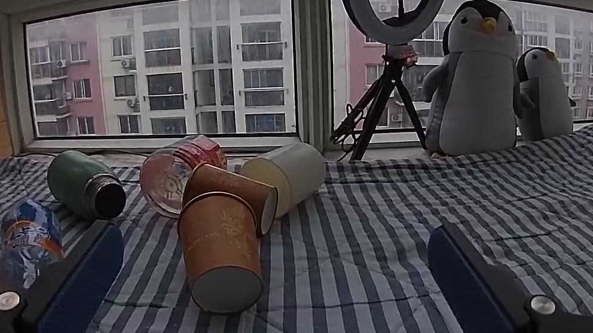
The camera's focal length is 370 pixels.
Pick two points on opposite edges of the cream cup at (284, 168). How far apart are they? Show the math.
True size ≈ 7.0 cm
Edges: (271, 151), (306, 198)
Apparent size = √((306 − 271)² + (198 − 151)²) = 59 px
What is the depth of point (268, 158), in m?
0.406
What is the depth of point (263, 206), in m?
0.356
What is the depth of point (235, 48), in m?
0.707
